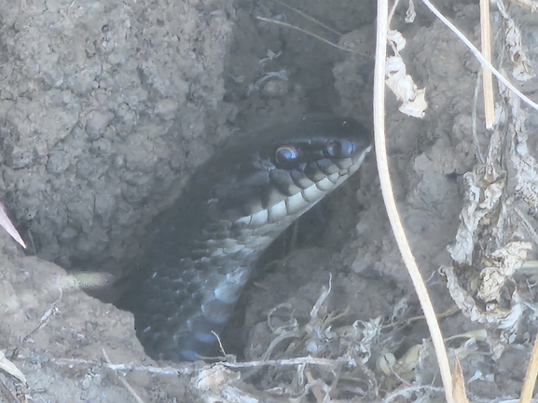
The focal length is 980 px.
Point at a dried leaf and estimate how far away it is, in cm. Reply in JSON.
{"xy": [475, 208], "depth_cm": 18.0}
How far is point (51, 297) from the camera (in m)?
0.182
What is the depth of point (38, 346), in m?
0.170
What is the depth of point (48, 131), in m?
0.207
